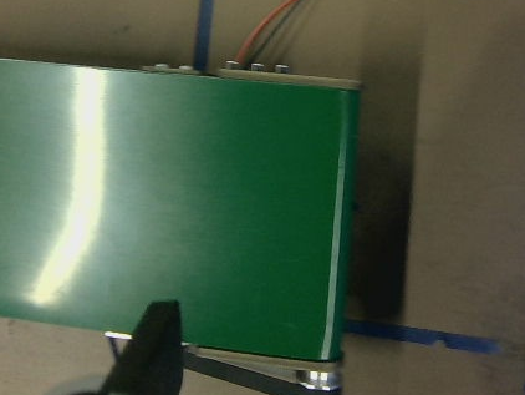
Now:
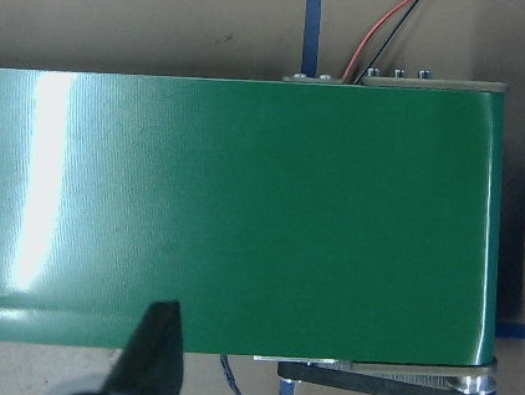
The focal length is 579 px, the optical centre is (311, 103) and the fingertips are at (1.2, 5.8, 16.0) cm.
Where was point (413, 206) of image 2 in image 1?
[264, 199]
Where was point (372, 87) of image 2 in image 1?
[227, 80]
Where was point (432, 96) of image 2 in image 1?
[283, 90]
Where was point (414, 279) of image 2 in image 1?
[265, 271]
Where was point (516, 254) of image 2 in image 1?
[398, 256]
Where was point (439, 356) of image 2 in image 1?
[288, 349]
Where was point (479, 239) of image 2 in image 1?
[329, 237]
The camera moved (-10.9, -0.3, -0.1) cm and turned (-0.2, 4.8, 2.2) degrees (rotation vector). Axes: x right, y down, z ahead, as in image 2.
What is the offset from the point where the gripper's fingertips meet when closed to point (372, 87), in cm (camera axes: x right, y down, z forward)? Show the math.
In image 1: (227, 80)
Lens distortion: small
Without the rotation = (227, 80) rotated by (0.2, -4.8, -2.2) degrees = (176, 82)
Disparity in x = 176 - 372 = -196 px
Pixels from centre = 176 - 311 = -135 px
Depth = (focal length * move right - pixels from centre * move ahead) / disparity = (579 * (-10.9) - (-135) * (-0.1)) / (-196) = (-6311.1 - 13.5) / (-196) = -6324.6 / (-196) = 32.3 cm
Right of the camera = (x - centre x) * depth / focal length = (372 - 311) * 32.3 / 579 = 3.4 cm
Down from the camera = (y - centre y) * depth / focal length = (87 - 103) * 32.3 / 579 = -0.9 cm
From the fingertips = (right, down, depth) - fingertips = (3.4, -0.9, 32.3) - (1.2, 5.8, 16.0) = (2.2, -6.7, 16.3) cm
Would closing now pinch that exact spot? no
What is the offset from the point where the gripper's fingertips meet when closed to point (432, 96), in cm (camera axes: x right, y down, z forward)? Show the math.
In image 1: (283, 90)
Lens distortion: small
Without the rotation = (283, 90) rotated by (0.2, -4.8, -2.2) degrees = (234, 90)
Disparity in x = 234 - 432 = -198 px
Pixels from centre = 234 - 311 = -77 px
Depth = (focal length * move right - pixels from centre * move ahead) / disparity = (579 * (-10.9) - (-77) * (-0.1)) / (-198) = (-6311.1 - 7.7) / (-198) = -6318.8 / (-198) = 31.9 cm
Right of the camera = (x - centre x) * depth / focal length = (432 - 311) * 31.9 / 579 = 6.7 cm
Down from the camera = (y - centre y) * depth / focal length = (96 - 103) * 31.9 / 579 = -0.4 cm
From the fingertips = (right, down, depth) - fingertips = (6.7, -0.4, 31.9) - (1.2, 5.8, 16.0) = (5.5, -6.2, 15.9) cm
Would closing now pinch that exact spot? no
